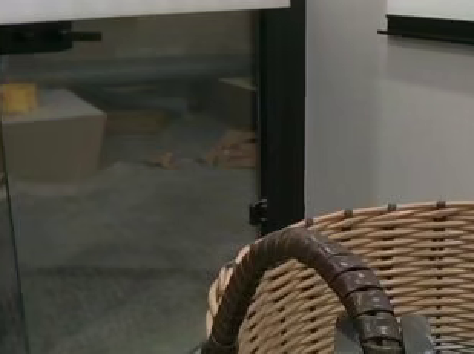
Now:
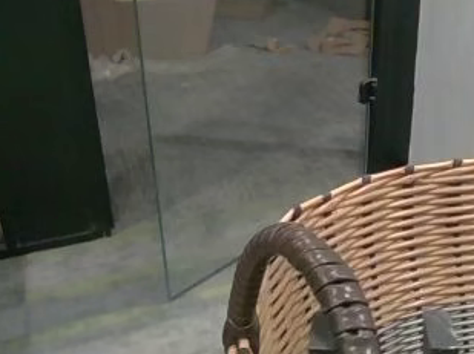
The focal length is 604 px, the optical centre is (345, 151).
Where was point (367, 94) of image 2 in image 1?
[257, 215]
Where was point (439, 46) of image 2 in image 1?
[325, 166]
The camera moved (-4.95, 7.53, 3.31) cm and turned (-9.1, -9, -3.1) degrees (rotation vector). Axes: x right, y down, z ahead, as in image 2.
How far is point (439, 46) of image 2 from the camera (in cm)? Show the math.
Same point in image 1: (325, 166)
Lens distortion: small
Corrected for the turn = (325, 166) rotated by (9.1, 9, 3.1) degrees = (423, 71)
Shift in y = 71 - 46 = 25 px
Pixels from centre = 71 - 151 = -80 px
Depth = (focal length * move down - pixels from centre * move ahead) / shift = (604 * 7.53 - (-80) * 3.31) / 25 = (4548.12 - (-264.8)) / 25 = 4812.92 / 25 = 192.5 cm
